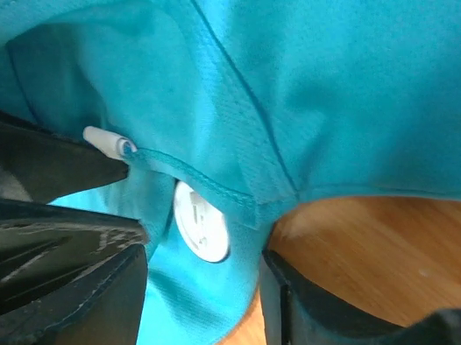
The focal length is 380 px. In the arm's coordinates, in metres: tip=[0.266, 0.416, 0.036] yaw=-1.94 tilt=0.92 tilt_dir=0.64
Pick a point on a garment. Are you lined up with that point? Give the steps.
Garment: pixel (291, 102)
Where the gripper would land, going straight down: (226, 242)
Error right in the picture ≈ 0.035 m
Error up in the picture ≈ 0.062 m
Picture right, in the arm's axes = (cos(yaw), sin(yaw)) = (cos(-1.94), sin(-1.94)) = (-0.361, -0.933)
Picture up, in the arm's axes = (-sin(yaw), cos(yaw)) = (0.933, -0.361)
Move = error right × picture right + error up × picture up = 0.035 × (-0.361, -0.933) + 0.062 × (0.933, -0.361) = (0.045, -0.055) m
New position = tip + move = (0.266, 0.416) + (0.045, -0.055) = (0.311, 0.361) m
Length of the move = √(0.045² + (-0.055)²) = 0.071 m
Lined up (within 0.02 m)? 0.071 ≥ 0.02, so no
